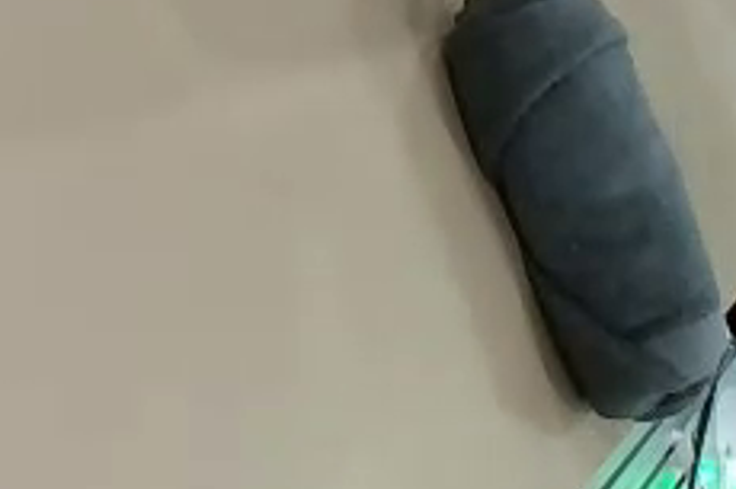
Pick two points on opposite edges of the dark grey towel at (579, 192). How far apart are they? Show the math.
Real span ≈ 7.5 cm
Edge pixels: (511, 220), (669, 157)
Span in pixels = √((669 - 511)² + (220 - 157)²) = 170 px
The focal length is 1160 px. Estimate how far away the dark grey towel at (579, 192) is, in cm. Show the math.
Depth = focal length · real span / span in pixels = 1160 · 7.5 / 170 = 51.2 cm
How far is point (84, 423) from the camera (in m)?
0.296
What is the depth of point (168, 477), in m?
0.316
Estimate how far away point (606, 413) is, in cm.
53.2
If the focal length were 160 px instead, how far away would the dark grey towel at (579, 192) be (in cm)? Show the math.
Depth = focal length · real span / span in pixels = 160 · 7.5 / 170 = 7.1 cm
